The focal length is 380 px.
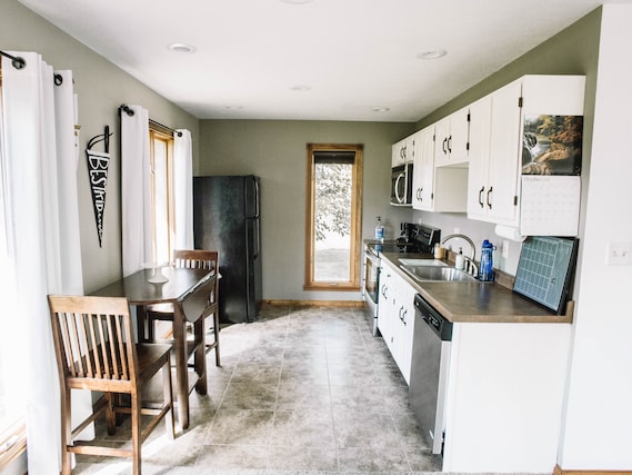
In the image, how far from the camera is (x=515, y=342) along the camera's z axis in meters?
2.08

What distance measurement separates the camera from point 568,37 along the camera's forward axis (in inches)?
84.7

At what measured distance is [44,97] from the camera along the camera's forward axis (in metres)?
1.86

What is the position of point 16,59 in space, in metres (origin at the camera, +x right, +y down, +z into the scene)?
(-1.39, -0.82, 1.72)

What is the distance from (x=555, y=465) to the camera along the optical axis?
2144mm

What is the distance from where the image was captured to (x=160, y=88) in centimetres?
348

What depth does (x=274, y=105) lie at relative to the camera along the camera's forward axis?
4142 mm

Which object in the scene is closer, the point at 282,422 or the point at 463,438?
the point at 463,438

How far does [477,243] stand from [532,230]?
4.05ft

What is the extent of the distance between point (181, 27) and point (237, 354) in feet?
9.04

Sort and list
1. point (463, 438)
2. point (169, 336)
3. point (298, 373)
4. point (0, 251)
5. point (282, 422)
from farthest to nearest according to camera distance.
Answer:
point (169, 336) → point (298, 373) → point (282, 422) → point (463, 438) → point (0, 251)

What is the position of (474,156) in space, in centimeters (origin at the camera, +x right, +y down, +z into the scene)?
(109, -56, 267)

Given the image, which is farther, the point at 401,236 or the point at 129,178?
the point at 401,236

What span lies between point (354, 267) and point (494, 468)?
10.5 ft

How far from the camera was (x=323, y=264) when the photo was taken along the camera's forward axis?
17.3 ft

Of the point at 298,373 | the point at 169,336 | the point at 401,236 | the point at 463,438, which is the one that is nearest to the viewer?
the point at 463,438

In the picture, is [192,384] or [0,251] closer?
[0,251]

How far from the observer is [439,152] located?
11.1ft

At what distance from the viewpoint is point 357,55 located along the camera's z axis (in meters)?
2.63

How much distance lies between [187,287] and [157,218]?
1670 millimetres

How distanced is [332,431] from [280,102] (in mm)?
3122

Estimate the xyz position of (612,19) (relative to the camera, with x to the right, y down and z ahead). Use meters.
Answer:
(1.43, -1.05, 1.91)

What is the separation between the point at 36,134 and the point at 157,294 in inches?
43.2
